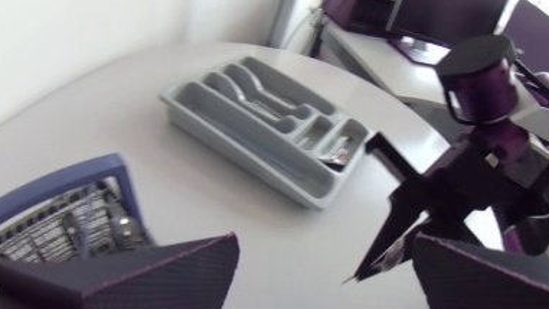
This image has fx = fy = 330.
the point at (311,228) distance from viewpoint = 0.493 meters
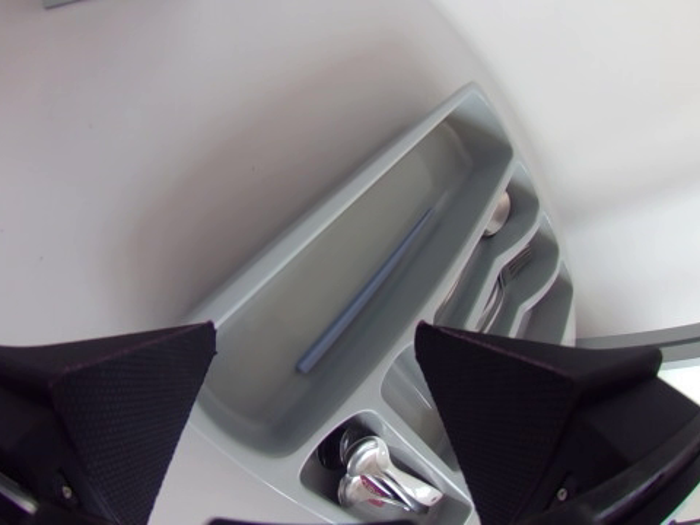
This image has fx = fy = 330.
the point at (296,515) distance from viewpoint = 0.172 meters
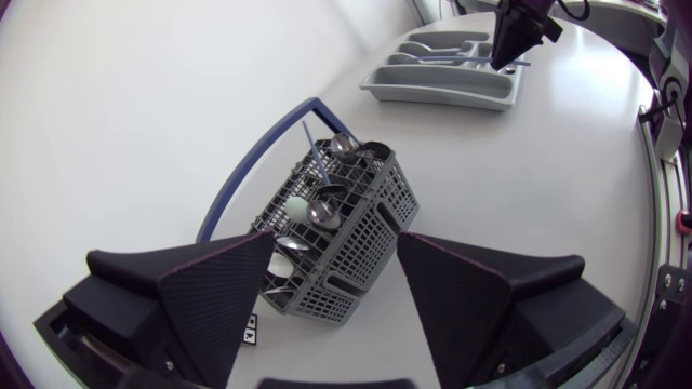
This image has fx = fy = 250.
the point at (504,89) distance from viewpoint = 0.369 meters
